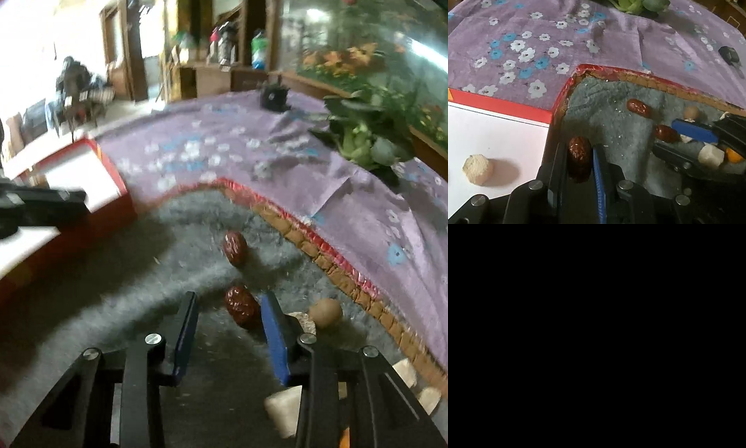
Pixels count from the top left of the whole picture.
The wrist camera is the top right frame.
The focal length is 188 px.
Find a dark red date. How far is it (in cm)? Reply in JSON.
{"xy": [579, 155], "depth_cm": 11.2}
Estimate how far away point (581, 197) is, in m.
0.16
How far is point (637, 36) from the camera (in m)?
0.30
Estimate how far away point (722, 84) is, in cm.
27.5
